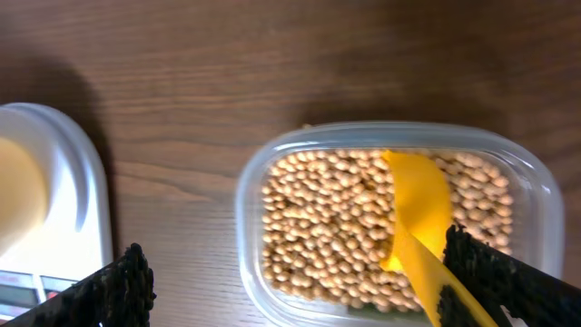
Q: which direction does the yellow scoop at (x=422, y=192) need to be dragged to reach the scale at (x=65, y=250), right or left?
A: left
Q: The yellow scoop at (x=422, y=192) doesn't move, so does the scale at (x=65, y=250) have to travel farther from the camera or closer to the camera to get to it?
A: closer
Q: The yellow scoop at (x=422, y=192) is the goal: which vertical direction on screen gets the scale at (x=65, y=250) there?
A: up
